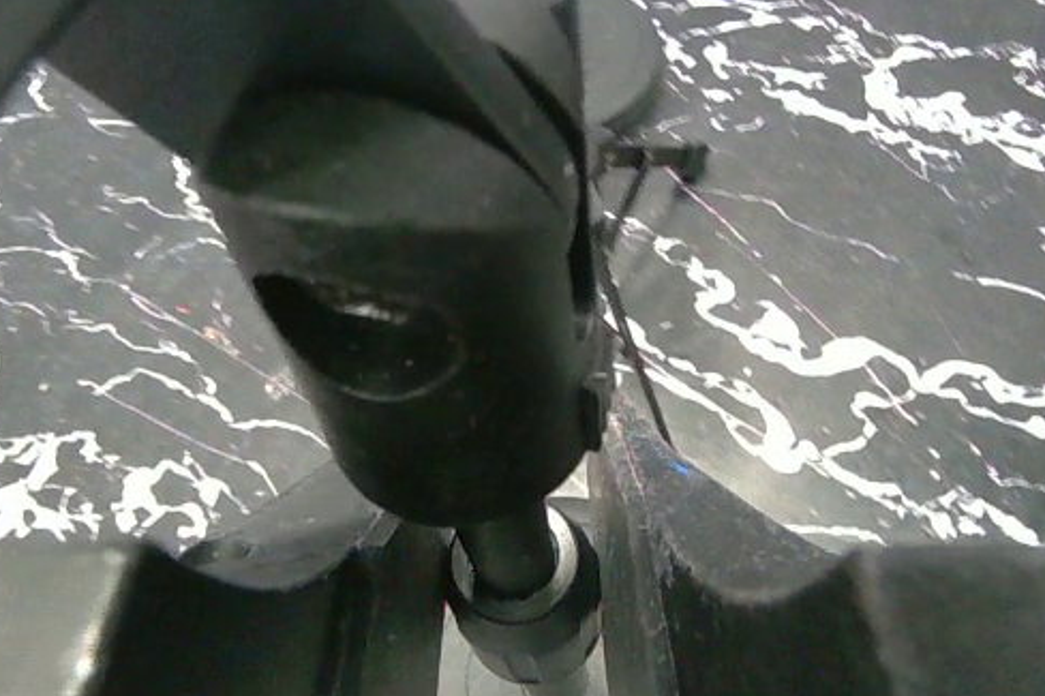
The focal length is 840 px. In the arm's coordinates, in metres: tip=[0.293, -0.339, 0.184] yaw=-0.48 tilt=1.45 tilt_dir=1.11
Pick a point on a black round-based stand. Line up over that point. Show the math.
Black round-based stand: pixel (619, 56)
Going straight down, the gripper lands at: (580, 608)
Gap right in the picture: about 0.027 m
Gap up in the picture: about 0.254 m
Picture right, in the arm's axes = (cos(yaw), sin(yaw)) = (cos(-0.48), sin(-0.48)) = (0.887, -0.462)
Picture up, in the arm's axes = (-sin(yaw), cos(yaw)) = (0.462, 0.887)
Move = gap right * picture right + gap up * picture up = 0.027 * (0.887, -0.462) + 0.254 * (0.462, 0.887) = (0.141, 0.213) m
Target = tip + move = (0.293, -0.339) + (0.141, 0.213) = (0.434, -0.126) m
Length of the move = sqrt(0.141^2 + 0.213^2) = 0.255 m
Lined up before moving (within 0.02 m)? 0.255 >= 0.02, so no
